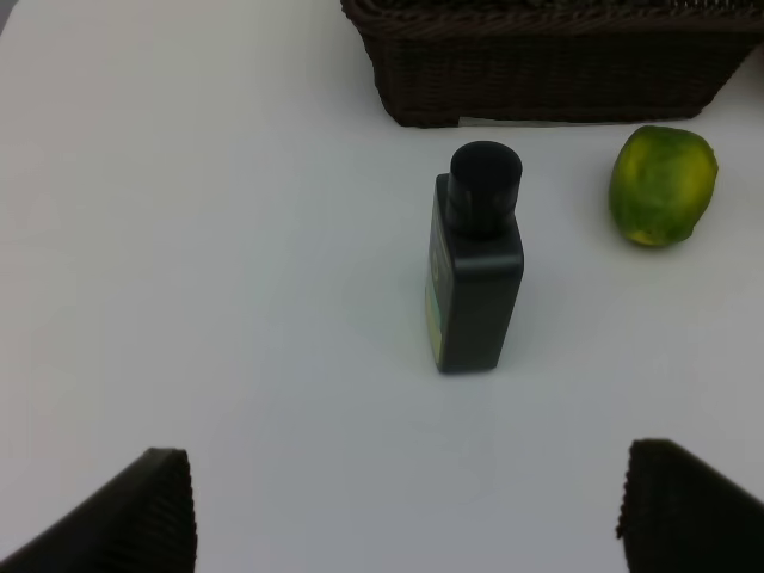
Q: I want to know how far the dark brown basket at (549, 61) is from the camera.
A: 474 mm
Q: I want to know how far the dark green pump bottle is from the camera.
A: 334 mm
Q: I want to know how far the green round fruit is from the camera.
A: 434 mm
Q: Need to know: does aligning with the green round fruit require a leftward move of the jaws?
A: no
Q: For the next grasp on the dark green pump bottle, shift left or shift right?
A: right
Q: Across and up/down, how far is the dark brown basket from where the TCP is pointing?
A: 104 mm right, 27 mm up
